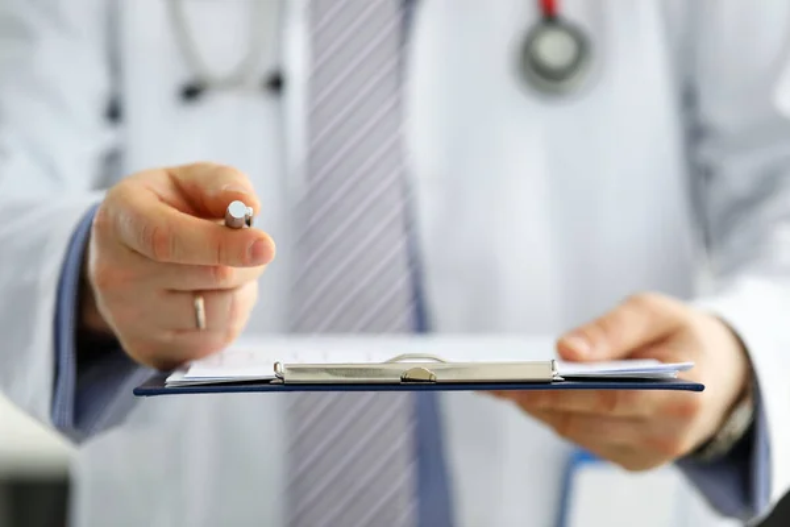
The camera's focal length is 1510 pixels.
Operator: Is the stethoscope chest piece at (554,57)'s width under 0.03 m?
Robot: no
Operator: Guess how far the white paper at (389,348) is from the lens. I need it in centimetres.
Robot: Roughly 66.8 cm from the viewpoint.
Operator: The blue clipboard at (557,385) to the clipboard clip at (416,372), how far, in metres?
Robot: Close to 0.053 m.
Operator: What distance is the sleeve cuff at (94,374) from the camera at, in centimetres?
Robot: About 71.6 cm from the camera.
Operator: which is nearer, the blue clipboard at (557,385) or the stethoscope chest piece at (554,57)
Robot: I'd say the blue clipboard.
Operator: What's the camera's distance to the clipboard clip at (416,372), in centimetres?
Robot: The clipboard clip at (416,372) sits about 56.1 cm away.
